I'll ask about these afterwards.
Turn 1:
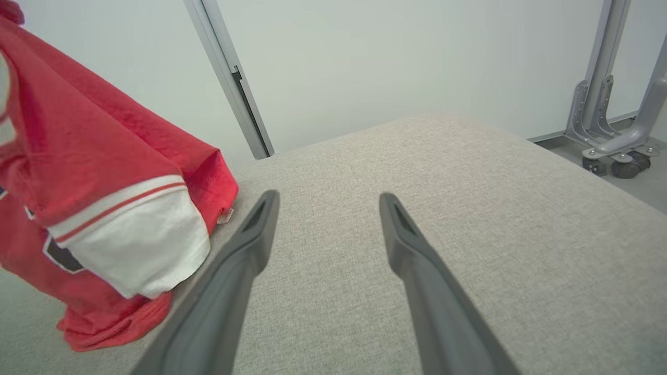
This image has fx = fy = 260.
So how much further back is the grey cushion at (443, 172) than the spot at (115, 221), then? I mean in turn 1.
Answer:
4.5 in.
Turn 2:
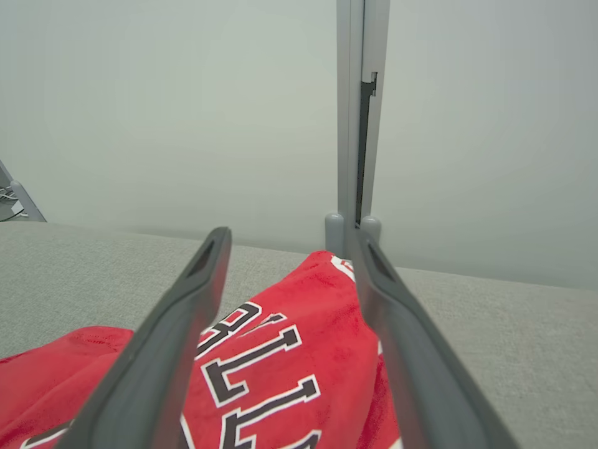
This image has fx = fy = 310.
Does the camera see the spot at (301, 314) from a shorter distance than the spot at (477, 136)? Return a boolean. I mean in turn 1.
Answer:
True
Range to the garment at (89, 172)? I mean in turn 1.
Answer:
7.2 in.
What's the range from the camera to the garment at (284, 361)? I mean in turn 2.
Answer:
7.8 in.
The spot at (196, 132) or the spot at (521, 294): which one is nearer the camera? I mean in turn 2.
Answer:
The spot at (521, 294).
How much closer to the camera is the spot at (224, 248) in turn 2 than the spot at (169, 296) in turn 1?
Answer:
5.4 in.
